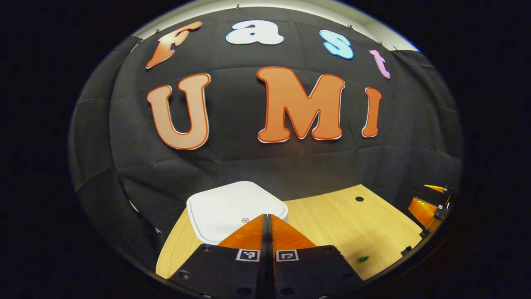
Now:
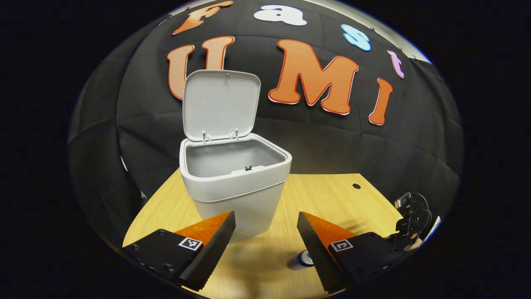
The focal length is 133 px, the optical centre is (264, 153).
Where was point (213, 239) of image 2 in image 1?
on the gripper
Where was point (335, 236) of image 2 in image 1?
on the gripper
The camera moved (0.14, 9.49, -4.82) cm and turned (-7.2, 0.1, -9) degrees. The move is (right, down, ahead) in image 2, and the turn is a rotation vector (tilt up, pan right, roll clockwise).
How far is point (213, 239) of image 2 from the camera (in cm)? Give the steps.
In image 1: it moves with the camera, so can't triangulate
Depth by eye ~ 7.7 cm
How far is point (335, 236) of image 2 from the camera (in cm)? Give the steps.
In image 1: it moves with the camera, so can't triangulate
Depth by eye ~ 7.7 cm
